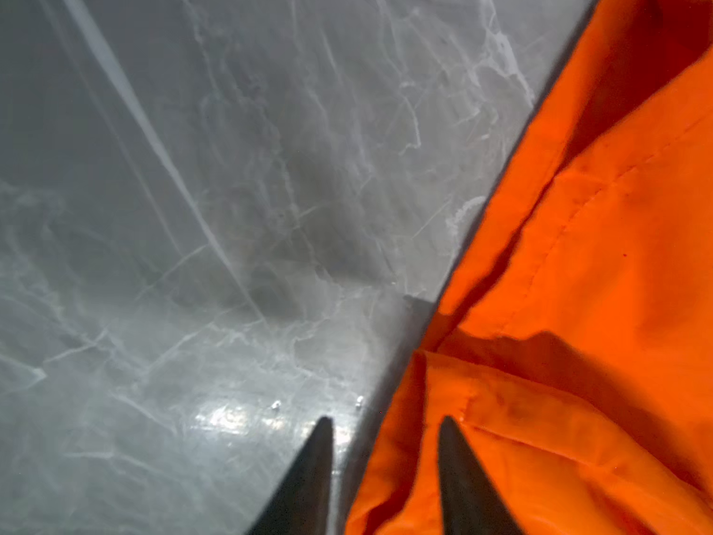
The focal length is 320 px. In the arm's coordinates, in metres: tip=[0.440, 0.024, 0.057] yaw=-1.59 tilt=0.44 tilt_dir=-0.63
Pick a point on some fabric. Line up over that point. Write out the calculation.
Fabric: at (637, 356)
Where the gripper would land: (358, 372)
Error right in the image ~ 0.148 m
Error up in the image ~ -0.008 m, ignoring height (the point only appears above the landing spot because of the viewpoint)
Image right, in the arm's axes = (cos(yaw), sin(yaw)) = (cos(-1.59), sin(-1.59)) = (-0.019, -1.000)
Image up, in the arm's axes = (-sin(yaw), cos(yaw)) = (1.000, -0.019)
Move = error right * image right + error up * image up = 0.148 * (-0.019, -1.000) + (-0.008) * (1.000, -0.019) = (-0.011, -0.148) m
New position = tip + move = (0.440, 0.024) + (-0.011, -0.148) = (0.429, -0.124) m
Length of the move = sqrt((-0.011)**2 + (-0.148)**2) = 0.148 m
Lined up already (within 0.02 m)? 0.148 >= 0.02, so no
